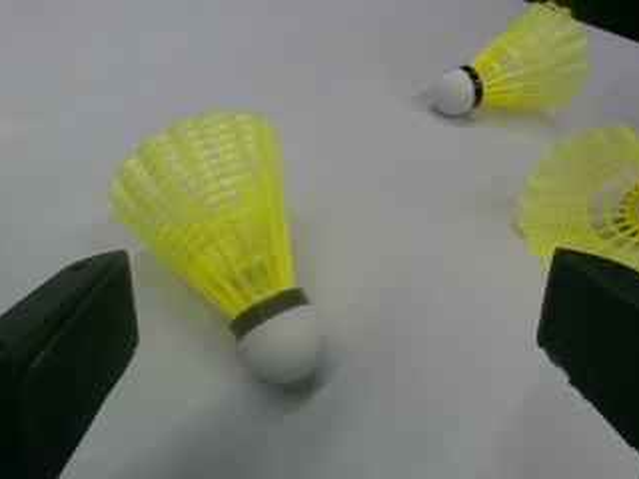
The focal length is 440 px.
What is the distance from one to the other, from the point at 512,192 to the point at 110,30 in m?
0.276

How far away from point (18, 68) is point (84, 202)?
125mm

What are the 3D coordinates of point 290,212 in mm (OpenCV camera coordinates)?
(-14, -12, 198)

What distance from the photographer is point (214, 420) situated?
130 mm

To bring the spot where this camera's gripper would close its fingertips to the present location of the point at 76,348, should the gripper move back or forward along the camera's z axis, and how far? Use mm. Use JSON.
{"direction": "back", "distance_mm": 51}

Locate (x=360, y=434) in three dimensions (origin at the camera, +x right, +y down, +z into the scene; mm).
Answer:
(13, 61, 136)

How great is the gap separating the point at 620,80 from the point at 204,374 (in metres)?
0.386

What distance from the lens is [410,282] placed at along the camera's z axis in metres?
0.181

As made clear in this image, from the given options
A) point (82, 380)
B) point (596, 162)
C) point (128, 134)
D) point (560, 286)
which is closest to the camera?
point (82, 380)

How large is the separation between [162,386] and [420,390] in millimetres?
85

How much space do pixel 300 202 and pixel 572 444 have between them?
5.39 inches

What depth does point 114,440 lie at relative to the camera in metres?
0.121

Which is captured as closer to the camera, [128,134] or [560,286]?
[560,286]

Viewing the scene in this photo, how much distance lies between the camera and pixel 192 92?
0.252 metres

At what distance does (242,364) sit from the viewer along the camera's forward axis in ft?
0.474

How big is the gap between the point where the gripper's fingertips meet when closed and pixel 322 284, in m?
0.060

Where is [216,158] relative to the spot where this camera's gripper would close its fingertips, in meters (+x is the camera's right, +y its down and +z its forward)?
(-0.035, -0.033, 0.020)

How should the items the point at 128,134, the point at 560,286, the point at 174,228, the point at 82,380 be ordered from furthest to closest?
the point at 128,134 → the point at 174,228 → the point at 560,286 → the point at 82,380

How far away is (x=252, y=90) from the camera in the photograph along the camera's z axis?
264 millimetres

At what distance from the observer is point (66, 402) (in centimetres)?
6.2

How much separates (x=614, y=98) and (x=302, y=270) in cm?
29.4

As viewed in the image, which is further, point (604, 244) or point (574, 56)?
point (574, 56)

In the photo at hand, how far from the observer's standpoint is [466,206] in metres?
0.221

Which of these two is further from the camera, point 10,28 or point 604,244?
point 10,28

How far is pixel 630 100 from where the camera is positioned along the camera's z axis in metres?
0.332

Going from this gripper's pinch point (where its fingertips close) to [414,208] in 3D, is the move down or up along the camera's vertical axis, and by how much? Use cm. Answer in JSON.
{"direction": "up", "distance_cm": 2.3}

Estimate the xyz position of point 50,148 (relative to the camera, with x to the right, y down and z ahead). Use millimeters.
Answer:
(-130, -44, 200)
